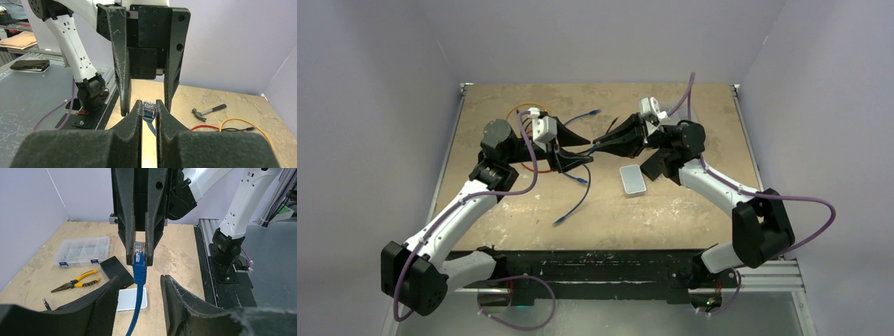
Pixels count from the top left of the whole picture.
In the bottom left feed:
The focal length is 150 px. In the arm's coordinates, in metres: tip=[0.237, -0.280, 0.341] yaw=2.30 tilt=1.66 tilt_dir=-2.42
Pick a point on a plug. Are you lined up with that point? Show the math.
Plug: at (139, 252)
Spot straight below the gripper: (142, 277)
Gap right in the picture ≈ -0.001 m
Gap up in the picture ≈ 0.010 m
Picture right, in the arm's axes = (cos(yaw), sin(yaw)) = (cos(2.30), sin(2.30)) = (-0.666, 0.746)
Picture up, in the arm's axes = (-sin(yaw), cos(yaw)) = (-0.746, -0.666)
Move = gap right × picture right + gap up × picture up = -0.001 × (-0.666, 0.746) + 0.010 × (-0.746, -0.666) = (-0.007, -0.007) m
New position = tip + move = (0.237, -0.280) + (-0.007, -0.007) = (0.230, -0.287) m
Length of the move = √((-0.007)² + (-0.007)²) = 0.010 m
Lined up (within 0.02 m)? 0.010 < 0.02, so yes
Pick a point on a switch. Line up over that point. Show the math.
Switch: at (125, 299)
Spot straight below the gripper: (142, 277)
Gap right in the picture ≈ -0.091 m
Gap up in the picture ≈ 0.150 m (as if seen from straight overhead; perspective puts the point's pixel below the landing spot)
Picture right, in the arm's axes = (cos(yaw), sin(yaw)) = (cos(2.30), sin(2.30)) = (-0.666, 0.746)
Picture up, in the arm's axes = (-sin(yaw), cos(yaw)) = (-0.746, -0.666)
Move = gap right × picture right + gap up × picture up = -0.091 × (-0.666, 0.746) + 0.150 × (-0.746, -0.666) = (-0.051, -0.168) m
New position = tip + move = (0.237, -0.280) + (-0.051, -0.168) = (0.186, -0.448) m
Length of the move = √((-0.051)² + (-0.168)²) = 0.176 m
Already lined up (within 0.02 m)? 0.176 ≥ 0.02, so no
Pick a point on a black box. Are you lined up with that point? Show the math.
Black box: at (114, 268)
Spot straight below the gripper: (142, 277)
Gap right in the picture ≈ -0.142 m
Gap up in the picture ≈ 0.270 m
Picture right, in the arm's axes = (cos(yaw), sin(yaw)) = (cos(2.30), sin(2.30)) = (-0.666, 0.746)
Picture up, in the arm's axes = (-sin(yaw), cos(yaw)) = (-0.746, -0.666)
Move = gap right × picture right + gap up × picture up = -0.142 × (-0.666, 0.746) + 0.270 × (-0.746, -0.666) = (-0.107, -0.286) m
New position = tip + move = (0.237, -0.280) + (-0.107, -0.286) = (0.130, -0.566) m
Length of the move = √((-0.107)² + (-0.286)²) = 0.305 m
Lined up (within 0.02 m)? 0.305 ≥ 0.02, so no
